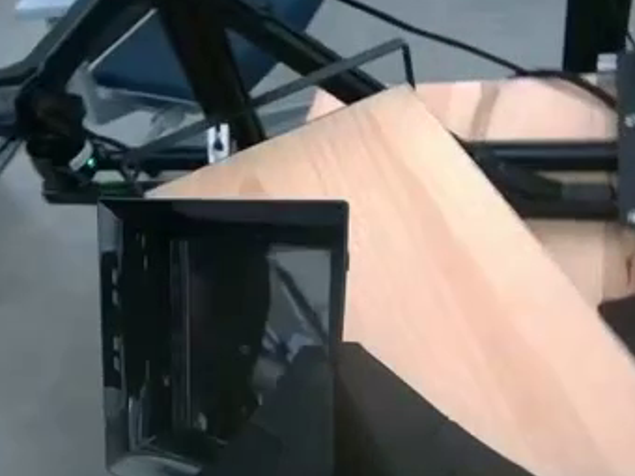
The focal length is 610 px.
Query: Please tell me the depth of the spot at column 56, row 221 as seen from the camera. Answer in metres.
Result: 2.026
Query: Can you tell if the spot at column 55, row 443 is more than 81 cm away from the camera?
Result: Yes
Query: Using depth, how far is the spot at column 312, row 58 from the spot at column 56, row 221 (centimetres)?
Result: 182.4
